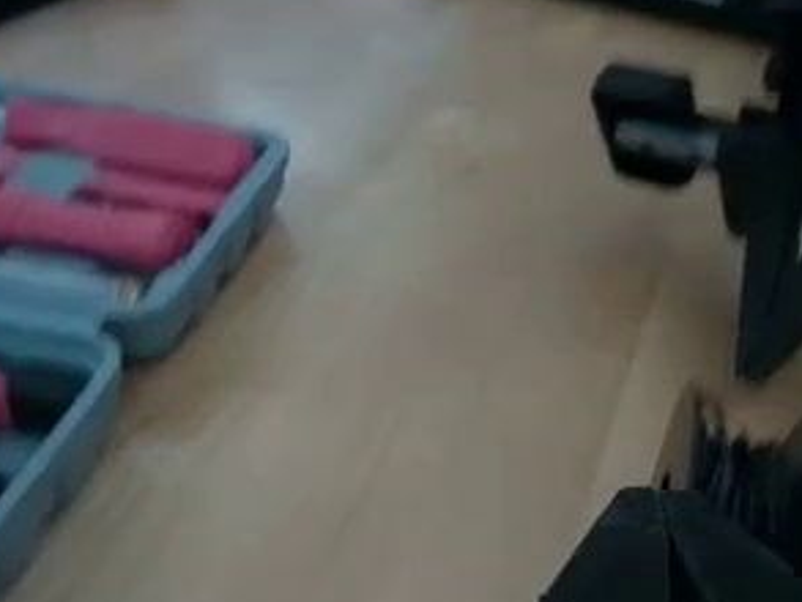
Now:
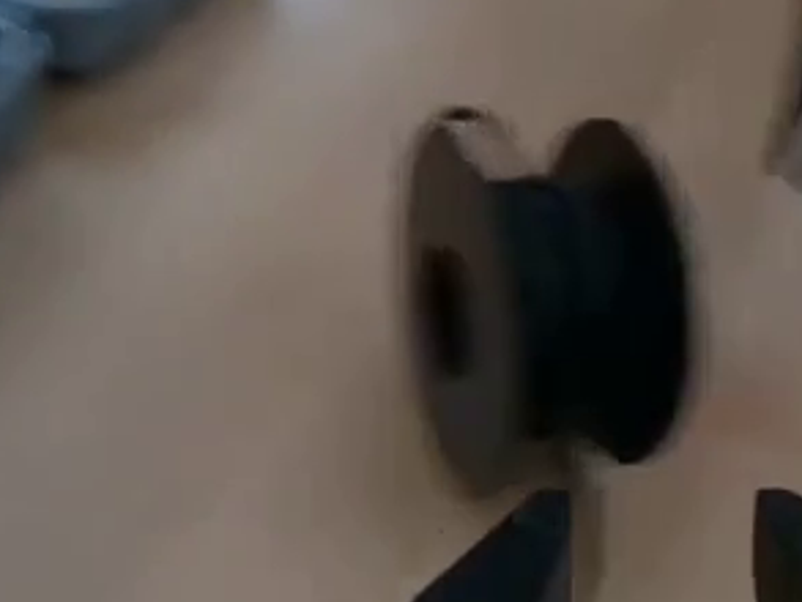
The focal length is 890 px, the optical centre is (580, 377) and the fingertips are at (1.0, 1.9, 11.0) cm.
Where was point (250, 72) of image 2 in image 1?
[290, 326]
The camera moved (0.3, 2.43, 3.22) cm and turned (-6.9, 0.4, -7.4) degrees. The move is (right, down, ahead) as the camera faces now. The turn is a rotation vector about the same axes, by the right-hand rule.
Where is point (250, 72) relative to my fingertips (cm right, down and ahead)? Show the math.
Same point in image 1: (290, 326)
Lens distortion: small
Corrected for the turn = (290, 326) rotated by (6.9, -0.4, 7.4) degrees = (294, 179)
Disparity in y = 179 - 72 = 107 px
Pixels from centre = 179 - 377 = -198 px
Depth = (focal length * move down - pixels from centre * move ahead) / disparity = (890 * 2.43 - (-198) * 3.22) / 107 = (2162.7 - (-637.56)) / 107 = 2800.26 / 107 = 26.2 cm
Right of the camera = (x - centre x) * depth / focal length = (250 - 580) * 26.2 / 890 = -9.7 cm
Down from the camera = (y - centre y) * depth / focal length = (72 - 377) * 26.2 / 890 = -9.0 cm
Offset = (right, down, depth) - fingertips = (-9.7, -9.0, 26.2) - (1.0, 1.9, 11.0) = (-10.7, -10.9, 15.2) cm
Between the fingers? no
